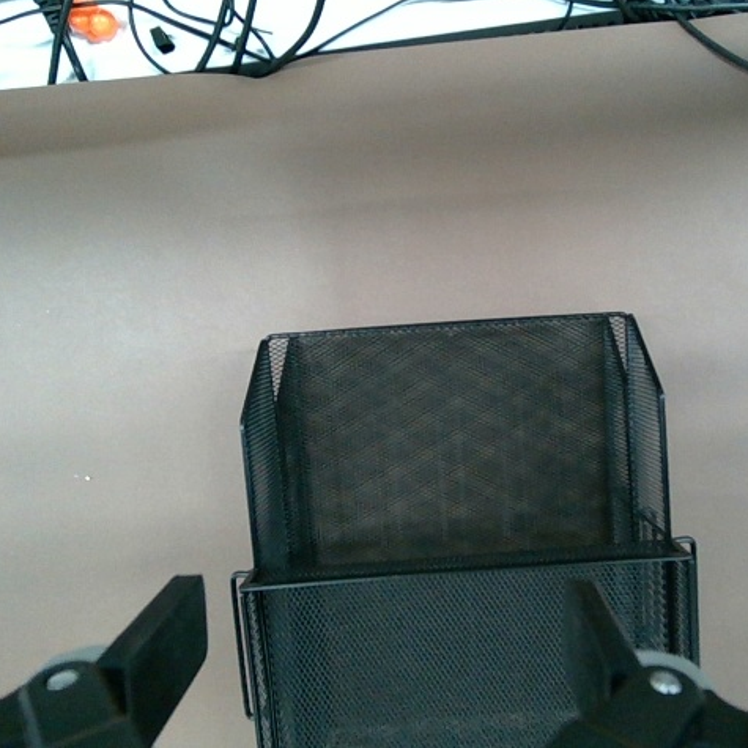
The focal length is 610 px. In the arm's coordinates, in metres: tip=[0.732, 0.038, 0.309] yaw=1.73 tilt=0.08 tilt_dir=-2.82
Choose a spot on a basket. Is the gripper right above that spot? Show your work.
Basket: at (446, 471)
Spot straight below the gripper: (417, 435)
Gap right in the picture ≈ 0.022 m
Gap up in the picture ≈ -0.028 m
Picture right, in the arm's axes = (cos(yaw), sin(yaw)) = (cos(1.73), sin(1.73)) = (-0.159, 0.987)
Picture up, in the arm's axes = (-sin(yaw), cos(yaw)) = (-0.987, -0.159)
Move = gap right · picture right + gap up · picture up = 0.022 · (-0.159, 0.987) + (-0.028) · (-0.987, -0.159) = (0.024, 0.026) m
Goal = tip + move = (0.732, 0.038) + (0.024, 0.026) = (0.756, 0.064) m
Length of the move = √(0.024² + 0.026²) = 0.035 m
Lined up (within 0.02 m)? 0.035 ≥ 0.02, so no
